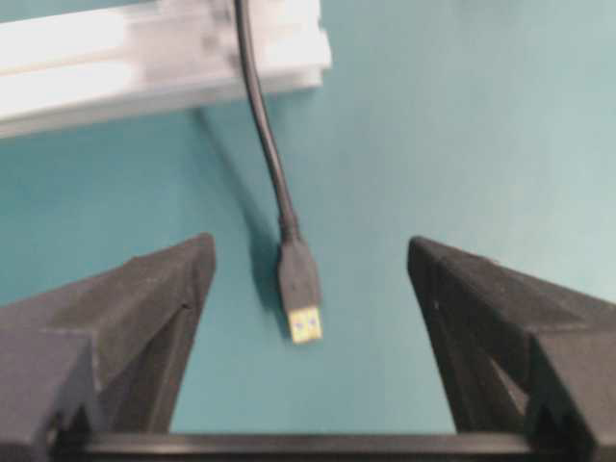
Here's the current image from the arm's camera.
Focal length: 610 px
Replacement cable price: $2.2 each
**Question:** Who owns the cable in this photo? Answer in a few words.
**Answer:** Can't tell from the photo.

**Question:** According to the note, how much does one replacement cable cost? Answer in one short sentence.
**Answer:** One replacement cable costs $2.2.

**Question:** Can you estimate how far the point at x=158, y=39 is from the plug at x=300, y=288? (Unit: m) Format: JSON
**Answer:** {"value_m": 0.109}

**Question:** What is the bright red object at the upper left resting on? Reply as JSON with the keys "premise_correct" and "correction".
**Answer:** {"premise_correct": false, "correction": "The object at the upper left is white, not bright red."}

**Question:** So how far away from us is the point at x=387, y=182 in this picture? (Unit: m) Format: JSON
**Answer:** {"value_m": 0.265}

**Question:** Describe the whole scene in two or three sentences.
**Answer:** A dark cable hangs down in front of a plain teal surface, ending in a connector with a pale, yellowish tip. A white object with a long straight edge sits at the upper left. Two dark gripper fingers reach in from the lower corners.

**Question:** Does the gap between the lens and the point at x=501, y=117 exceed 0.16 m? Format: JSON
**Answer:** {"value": true}

